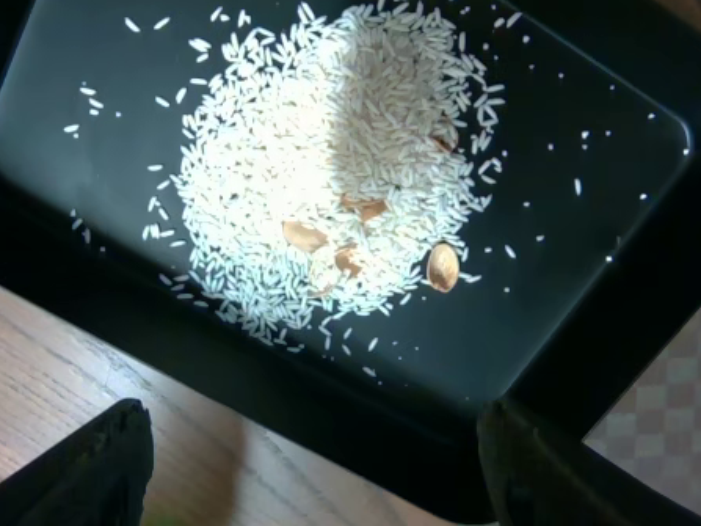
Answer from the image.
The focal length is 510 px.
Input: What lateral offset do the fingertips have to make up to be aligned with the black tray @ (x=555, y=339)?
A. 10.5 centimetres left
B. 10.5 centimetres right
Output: B
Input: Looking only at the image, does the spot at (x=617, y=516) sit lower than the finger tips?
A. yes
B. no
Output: A
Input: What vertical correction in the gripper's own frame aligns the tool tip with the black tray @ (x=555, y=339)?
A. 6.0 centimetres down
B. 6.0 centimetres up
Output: A
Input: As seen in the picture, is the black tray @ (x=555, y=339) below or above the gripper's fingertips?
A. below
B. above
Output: B
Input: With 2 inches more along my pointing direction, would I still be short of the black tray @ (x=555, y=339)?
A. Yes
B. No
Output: A
